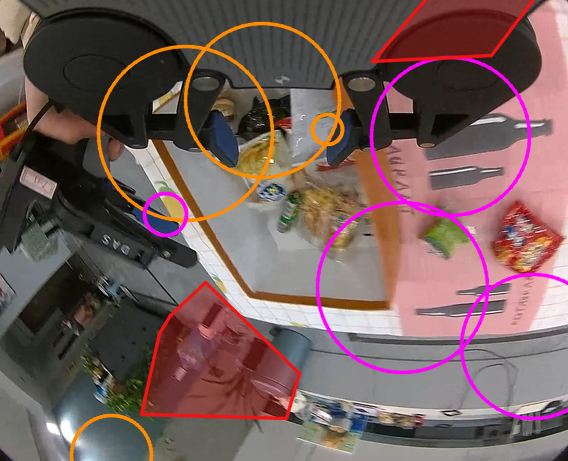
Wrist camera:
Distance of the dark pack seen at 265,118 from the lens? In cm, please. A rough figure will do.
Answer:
That's 28 centimeters.
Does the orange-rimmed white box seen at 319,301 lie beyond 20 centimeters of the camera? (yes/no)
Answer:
Yes
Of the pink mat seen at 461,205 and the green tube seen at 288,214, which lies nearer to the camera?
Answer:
The pink mat, it seems.
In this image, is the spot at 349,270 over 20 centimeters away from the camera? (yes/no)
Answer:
Yes
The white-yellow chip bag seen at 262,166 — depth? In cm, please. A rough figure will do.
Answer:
Maybe 30 centimeters.
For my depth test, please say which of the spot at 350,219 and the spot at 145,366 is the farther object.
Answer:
The more distant is the spot at 145,366.
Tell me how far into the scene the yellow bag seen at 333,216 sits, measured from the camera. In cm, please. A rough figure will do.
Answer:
The depth is 30 centimeters.
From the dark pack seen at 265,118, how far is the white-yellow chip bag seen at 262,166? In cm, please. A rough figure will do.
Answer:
Estimated: 6 centimeters.
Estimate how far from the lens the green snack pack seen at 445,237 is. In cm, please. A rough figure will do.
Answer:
The green snack pack seen at 445,237 sits about 27 centimeters away.
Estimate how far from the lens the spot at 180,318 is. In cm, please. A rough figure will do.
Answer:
240 centimeters or so.
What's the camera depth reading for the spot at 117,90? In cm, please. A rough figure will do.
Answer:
5 centimeters from the camera.
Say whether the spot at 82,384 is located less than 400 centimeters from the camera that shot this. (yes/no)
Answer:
Yes
